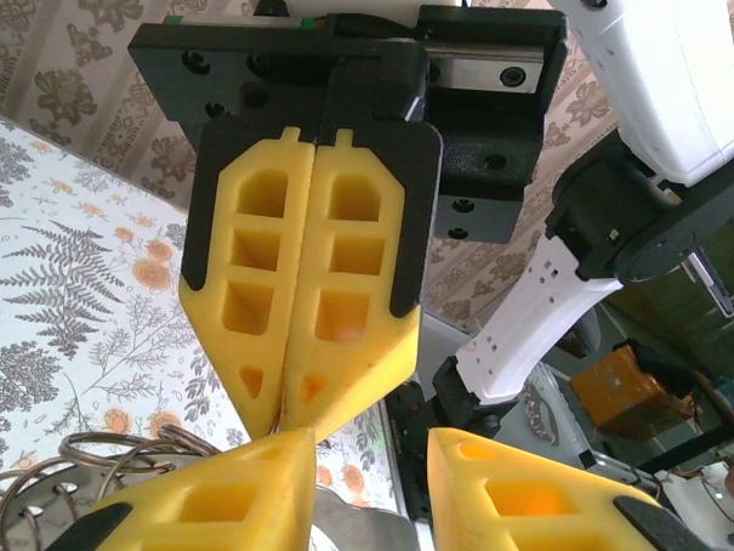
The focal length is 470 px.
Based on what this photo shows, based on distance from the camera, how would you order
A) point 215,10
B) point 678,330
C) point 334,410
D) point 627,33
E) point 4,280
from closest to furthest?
point 334,410 → point 627,33 → point 4,280 → point 215,10 → point 678,330

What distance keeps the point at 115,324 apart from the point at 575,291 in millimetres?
404

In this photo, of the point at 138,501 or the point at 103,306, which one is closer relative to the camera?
the point at 138,501

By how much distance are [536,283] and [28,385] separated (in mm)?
413

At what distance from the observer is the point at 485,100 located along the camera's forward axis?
120 millimetres

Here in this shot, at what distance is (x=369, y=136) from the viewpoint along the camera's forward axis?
9.7 cm

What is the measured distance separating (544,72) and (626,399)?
3.734m

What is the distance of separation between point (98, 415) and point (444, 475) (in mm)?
369

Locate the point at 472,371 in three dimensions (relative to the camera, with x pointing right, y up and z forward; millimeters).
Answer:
(111, -102, 500)

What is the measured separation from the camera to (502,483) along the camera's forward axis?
2.76 inches

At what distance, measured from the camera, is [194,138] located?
0.138 metres

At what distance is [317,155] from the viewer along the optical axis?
0.098 metres

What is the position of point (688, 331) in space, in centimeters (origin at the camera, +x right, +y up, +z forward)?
(258.2, -45.4, 377.8)

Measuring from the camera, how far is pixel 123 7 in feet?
1.697

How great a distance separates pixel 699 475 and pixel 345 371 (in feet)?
4.110

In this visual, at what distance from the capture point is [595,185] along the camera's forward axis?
1.155 feet

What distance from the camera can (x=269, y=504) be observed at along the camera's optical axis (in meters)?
0.064

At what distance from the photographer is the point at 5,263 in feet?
1.296

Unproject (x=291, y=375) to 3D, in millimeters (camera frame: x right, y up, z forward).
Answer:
(-15, -20, 92)

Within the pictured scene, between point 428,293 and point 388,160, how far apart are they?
791 mm

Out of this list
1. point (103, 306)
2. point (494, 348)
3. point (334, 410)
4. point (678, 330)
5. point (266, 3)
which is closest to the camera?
point (334, 410)

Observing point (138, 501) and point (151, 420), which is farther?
point (151, 420)
